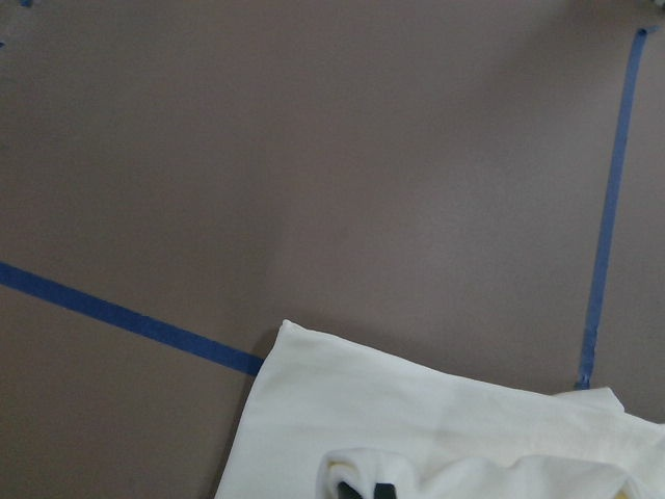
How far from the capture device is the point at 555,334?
1.008 ft

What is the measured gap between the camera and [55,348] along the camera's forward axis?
241mm

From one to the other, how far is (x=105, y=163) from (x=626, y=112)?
1.202ft

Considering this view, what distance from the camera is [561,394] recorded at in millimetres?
290

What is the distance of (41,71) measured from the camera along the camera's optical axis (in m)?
0.27

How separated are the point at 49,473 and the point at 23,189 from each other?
0.472 ft

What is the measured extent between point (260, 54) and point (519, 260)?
0.21 metres

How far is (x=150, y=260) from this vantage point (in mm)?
261

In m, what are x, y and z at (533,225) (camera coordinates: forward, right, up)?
(0.323, 0.134, 0.018)

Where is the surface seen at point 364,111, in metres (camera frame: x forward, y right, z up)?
(0.313, 0.020, 0.091)

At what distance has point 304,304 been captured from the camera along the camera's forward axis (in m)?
0.28

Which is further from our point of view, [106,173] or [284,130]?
[284,130]

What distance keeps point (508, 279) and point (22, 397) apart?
0.28 metres

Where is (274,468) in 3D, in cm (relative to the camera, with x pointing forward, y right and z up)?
(24.4, -2.9, -10.9)

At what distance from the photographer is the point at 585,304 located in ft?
1.04

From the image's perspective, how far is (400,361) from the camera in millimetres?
269

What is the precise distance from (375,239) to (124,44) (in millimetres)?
190

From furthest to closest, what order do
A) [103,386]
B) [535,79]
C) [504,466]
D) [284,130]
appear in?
[535,79]
[284,130]
[504,466]
[103,386]

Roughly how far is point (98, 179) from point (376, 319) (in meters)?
0.17

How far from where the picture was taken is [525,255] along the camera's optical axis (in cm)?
31.6

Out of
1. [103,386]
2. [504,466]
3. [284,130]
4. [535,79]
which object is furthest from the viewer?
[535,79]

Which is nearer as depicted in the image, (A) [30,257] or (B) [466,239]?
(A) [30,257]

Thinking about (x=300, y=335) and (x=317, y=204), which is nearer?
(x=300, y=335)
